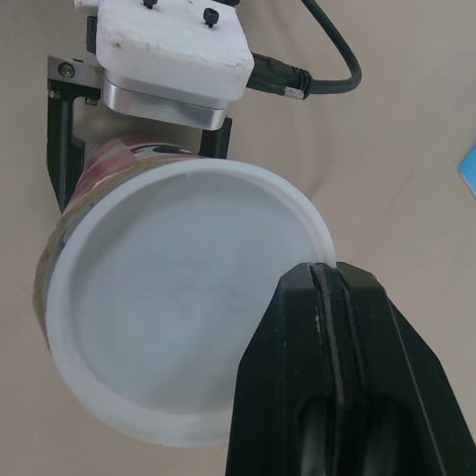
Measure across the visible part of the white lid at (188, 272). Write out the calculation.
True size ≈ 6.7 cm
Edges: (99, 417), (254, 167)
Size in the image = sqrt((254 - 99)^2 + (417 - 167)^2) = 294 px
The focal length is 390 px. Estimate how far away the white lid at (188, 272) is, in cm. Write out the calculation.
Distance from the camera = focal length * true size / size in the image = 390 * 6.7 / 294 = 8.9 cm
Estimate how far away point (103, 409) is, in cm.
8.5
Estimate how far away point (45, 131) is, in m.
0.19
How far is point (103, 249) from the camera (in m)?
0.09
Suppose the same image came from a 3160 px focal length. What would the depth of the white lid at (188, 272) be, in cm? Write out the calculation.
Distance from the camera = focal length * true size / size in the image = 3160 * 6.7 / 294 = 72.0 cm
